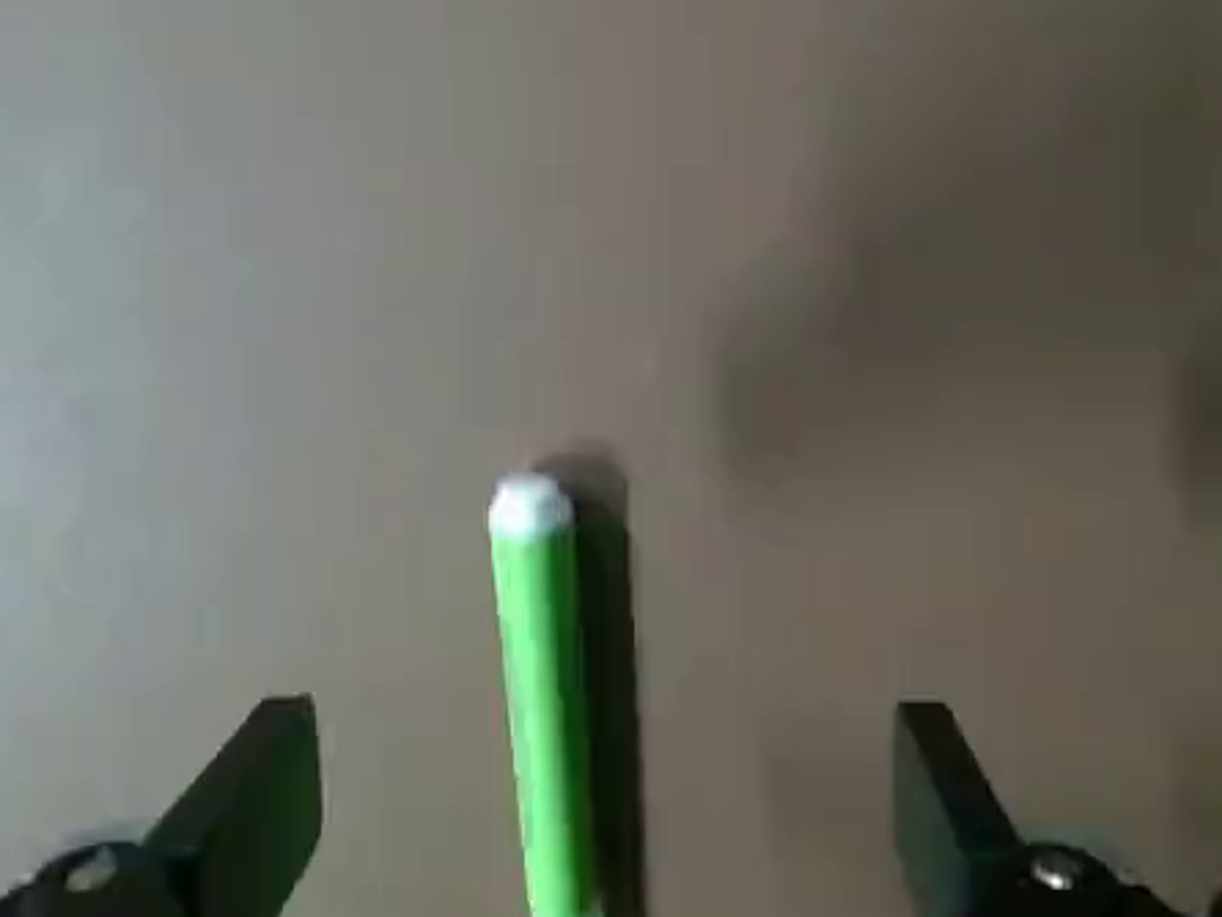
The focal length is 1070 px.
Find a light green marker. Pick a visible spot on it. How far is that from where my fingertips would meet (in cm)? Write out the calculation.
Where the fingertips would meet: at (612, 717), depth: about 15.6 cm
Light green marker: at (534, 715), depth: about 20.0 cm
Ahead = object depth - fingertip depth = 20.0 - 15.6 = 4.4 cm
Right of the fingertips: about -1.7 cm
Down from the fingertips: about 1.5 cm
Total distance = sqrt(ahead^2 + right^2 + down^2) = sqrt(4.4^2 + (-1.7)^2 + 1.5^2) = 4.9 cm
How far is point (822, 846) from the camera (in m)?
0.219
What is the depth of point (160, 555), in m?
0.207
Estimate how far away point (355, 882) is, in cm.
22.8
